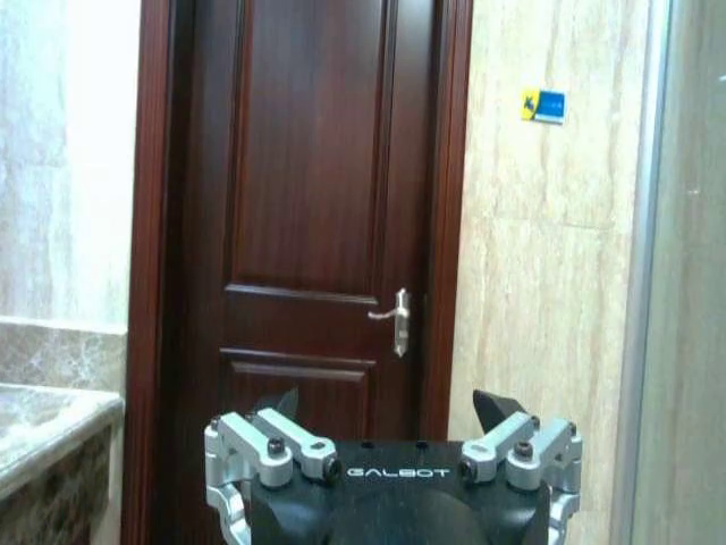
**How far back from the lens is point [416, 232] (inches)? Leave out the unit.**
42.3

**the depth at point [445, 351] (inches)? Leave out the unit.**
37.7

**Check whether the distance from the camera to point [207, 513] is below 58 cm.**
Nope.

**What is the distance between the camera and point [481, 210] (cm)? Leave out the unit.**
99.5

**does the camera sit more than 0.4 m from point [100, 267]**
Yep.

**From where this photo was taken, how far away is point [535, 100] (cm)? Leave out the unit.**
100.9

